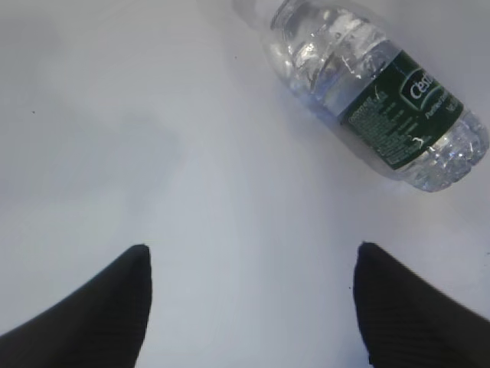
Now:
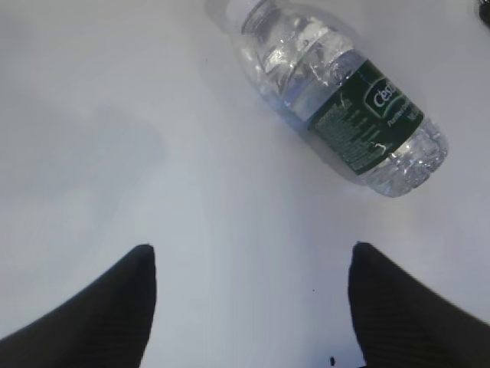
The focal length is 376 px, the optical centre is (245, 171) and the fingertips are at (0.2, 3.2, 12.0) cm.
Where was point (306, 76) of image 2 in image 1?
[338, 69]
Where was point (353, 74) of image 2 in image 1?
[387, 66]
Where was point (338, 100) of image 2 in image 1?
[373, 93]
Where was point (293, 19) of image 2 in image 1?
[323, 12]
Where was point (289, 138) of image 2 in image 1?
[320, 133]
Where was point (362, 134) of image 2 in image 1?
[398, 127]
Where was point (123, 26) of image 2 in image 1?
[154, 27]
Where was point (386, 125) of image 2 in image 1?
[424, 117]
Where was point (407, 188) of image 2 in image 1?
[447, 183]
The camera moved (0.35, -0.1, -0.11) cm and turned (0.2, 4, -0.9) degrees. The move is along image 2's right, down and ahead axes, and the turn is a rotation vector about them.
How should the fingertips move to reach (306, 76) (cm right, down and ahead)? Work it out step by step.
In image 1: (338, 69)
Lens distortion: small
Corrected for the turn = (338, 69) rotated by (-0.2, -4, 0.9) degrees = (312, 73)
Parallax in x = 312 - 306 = 6 px, too small to triangulate
Depth by eye ≈ 24.9 cm
Right of the camera = (x - centre x) · depth / focal length = (306 - 245) · 24.9 / 376 = 4.0 cm
Down from the camera = (y - centre y) · depth / focal length = (76 - 171) · 24.9 / 376 = -6.3 cm
From the fingertips = (right, down, depth) - fingertips = (4.0, -6.3, 24.9) - (0.2, 3.2, 12.0) = (3.8, -9.5, 12.9) cm
Would the fingertips close on that exact spot? no
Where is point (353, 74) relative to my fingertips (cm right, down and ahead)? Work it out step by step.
In image 1: (387, 66)
Lens distortion: small
Corrected for the turn = (387, 66) rotated by (-0.2, -4, 0.9) degrees = (359, 72)
Parallax in x = 359 - 353 = 6 px, too small to triangulate
Depth by eye ≈ 23.8 cm
Right of the camera = (x - centre x) · depth / focal length = (353 - 245) · 23.8 / 376 = 6.8 cm
Down from the camera = (y - centre y) · depth / focal length = (74 - 171) · 23.8 / 376 = -6.1 cm
From the fingertips = (right, down, depth) - fingertips = (6.8, -6.1, 23.8) - (0.2, 3.2, 12.0) = (6.6, -9.3, 11.8) cm
Would the fingertips close on that exact spot? no
